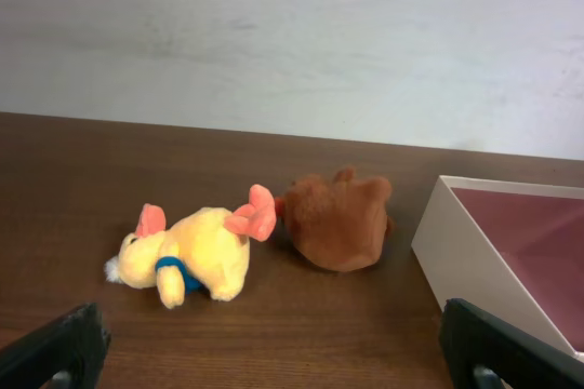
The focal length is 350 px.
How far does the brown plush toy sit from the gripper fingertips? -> roughly 23.9 cm
